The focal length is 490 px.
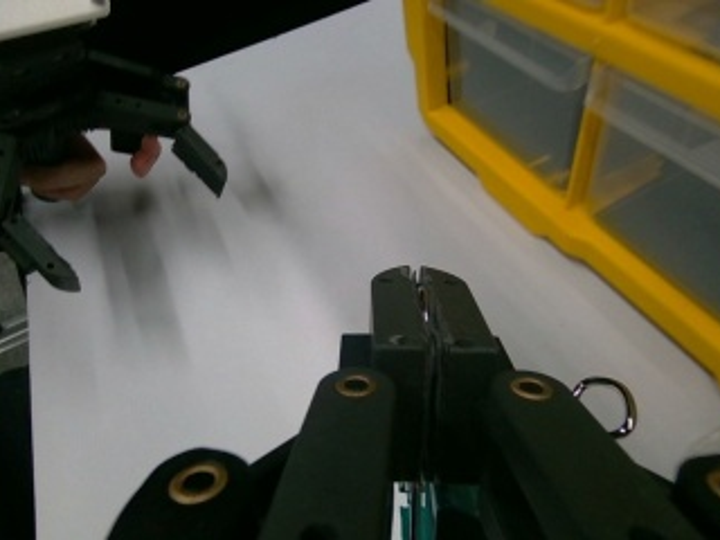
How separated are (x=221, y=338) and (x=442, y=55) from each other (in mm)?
212

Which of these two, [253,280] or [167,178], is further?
[167,178]

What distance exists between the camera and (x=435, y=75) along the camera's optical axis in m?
0.31

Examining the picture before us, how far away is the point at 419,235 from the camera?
0.29 m

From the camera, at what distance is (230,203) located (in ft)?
1.11

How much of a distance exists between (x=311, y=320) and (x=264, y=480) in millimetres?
202

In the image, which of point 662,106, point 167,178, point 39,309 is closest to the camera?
point 662,106

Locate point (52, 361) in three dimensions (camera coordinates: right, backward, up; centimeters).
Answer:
(-17.4, -27.8, -5.2)

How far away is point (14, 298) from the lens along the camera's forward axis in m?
1.28

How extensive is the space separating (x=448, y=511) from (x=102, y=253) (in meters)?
0.32

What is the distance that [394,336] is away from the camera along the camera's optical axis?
8.2 centimetres

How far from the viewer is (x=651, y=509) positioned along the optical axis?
0.159 feet

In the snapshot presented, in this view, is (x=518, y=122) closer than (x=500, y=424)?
No

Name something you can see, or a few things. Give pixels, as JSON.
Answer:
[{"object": "small metal ring", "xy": [606, 403]}]

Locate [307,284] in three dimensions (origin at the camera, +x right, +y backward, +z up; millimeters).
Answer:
(-30, -282, -8)

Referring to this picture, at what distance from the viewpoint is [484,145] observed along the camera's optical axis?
293 mm

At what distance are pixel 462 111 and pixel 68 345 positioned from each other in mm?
276

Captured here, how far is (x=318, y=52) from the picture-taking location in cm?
44.8
